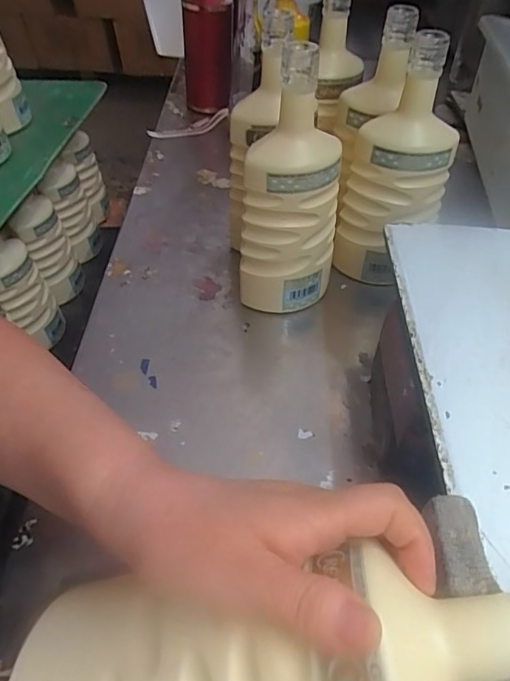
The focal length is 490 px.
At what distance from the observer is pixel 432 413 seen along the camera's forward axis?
313 millimetres

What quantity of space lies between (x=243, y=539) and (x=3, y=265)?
620 millimetres

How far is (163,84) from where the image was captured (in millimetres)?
1712

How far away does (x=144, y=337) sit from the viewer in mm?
503

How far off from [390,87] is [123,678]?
1.707ft

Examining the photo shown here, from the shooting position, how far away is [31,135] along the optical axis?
0.725 m

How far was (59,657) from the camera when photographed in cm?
21.8

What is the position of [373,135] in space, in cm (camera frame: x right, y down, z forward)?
(11.7, -20.1, 47.2)

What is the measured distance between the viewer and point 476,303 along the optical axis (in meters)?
0.384

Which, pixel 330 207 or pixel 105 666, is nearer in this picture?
pixel 105 666

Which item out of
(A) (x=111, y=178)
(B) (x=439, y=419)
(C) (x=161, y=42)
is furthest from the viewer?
(A) (x=111, y=178)

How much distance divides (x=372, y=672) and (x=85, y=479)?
145 mm

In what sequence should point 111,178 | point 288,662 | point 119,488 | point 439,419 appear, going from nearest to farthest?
point 288,662 → point 119,488 → point 439,419 → point 111,178

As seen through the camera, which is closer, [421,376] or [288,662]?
[288,662]

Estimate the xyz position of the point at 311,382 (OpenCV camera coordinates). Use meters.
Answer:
(0.056, 0.041, 0.482)

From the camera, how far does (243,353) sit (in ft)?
1.638

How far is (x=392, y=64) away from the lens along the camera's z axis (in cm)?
47.2

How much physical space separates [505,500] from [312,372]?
0.238m

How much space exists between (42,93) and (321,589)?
88.7 centimetres

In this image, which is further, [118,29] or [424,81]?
[118,29]

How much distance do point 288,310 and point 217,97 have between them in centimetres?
44.4

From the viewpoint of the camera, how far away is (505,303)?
1.272 feet

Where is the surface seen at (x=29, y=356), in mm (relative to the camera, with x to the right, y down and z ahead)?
(-142, 10, 315)
